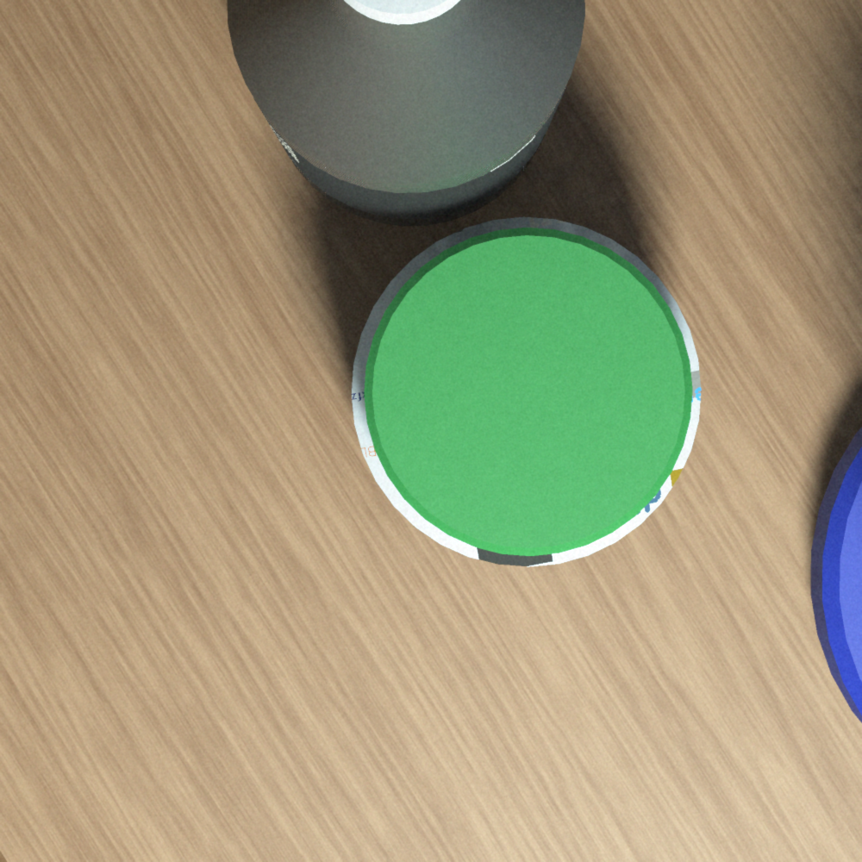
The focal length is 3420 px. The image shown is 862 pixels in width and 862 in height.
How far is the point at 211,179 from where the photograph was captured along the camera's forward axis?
910mm

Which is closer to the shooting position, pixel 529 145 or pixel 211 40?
pixel 529 145

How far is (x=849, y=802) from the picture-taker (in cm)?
91.2

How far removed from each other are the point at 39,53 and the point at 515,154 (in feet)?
0.645

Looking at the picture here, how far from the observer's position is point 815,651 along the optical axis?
0.911 m

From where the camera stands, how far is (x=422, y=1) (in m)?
0.609

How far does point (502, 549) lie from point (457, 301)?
0.060 metres

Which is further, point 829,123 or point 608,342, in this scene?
point 829,123

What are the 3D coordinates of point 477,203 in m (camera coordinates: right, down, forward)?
(0.012, -0.058, 0.867)

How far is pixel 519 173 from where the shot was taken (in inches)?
34.87

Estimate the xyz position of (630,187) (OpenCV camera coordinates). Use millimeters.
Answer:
(53, -65, 910)

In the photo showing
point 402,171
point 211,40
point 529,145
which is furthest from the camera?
point 211,40

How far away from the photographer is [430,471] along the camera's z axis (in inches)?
32.10

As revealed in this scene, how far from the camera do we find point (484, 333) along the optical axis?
0.815 metres

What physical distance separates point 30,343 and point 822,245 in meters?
0.212

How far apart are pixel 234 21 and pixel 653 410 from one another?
15.7 cm

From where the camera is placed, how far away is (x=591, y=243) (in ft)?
2.677
